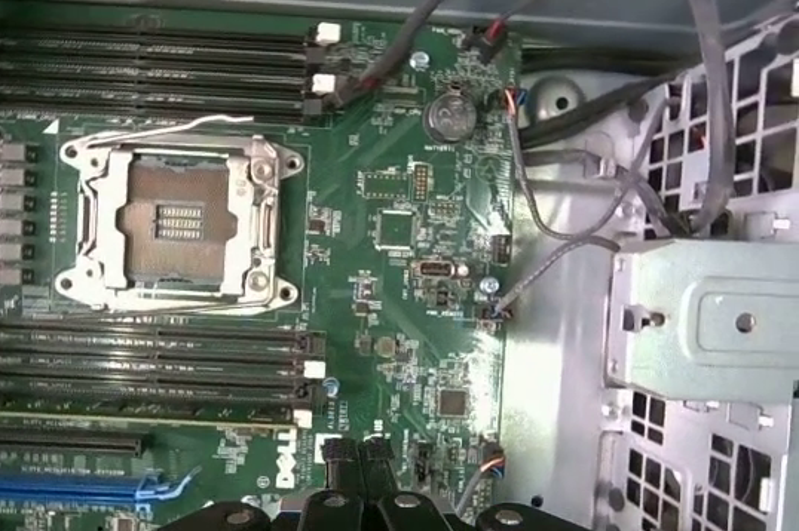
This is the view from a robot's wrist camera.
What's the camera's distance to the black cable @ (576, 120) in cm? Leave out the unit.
26.5

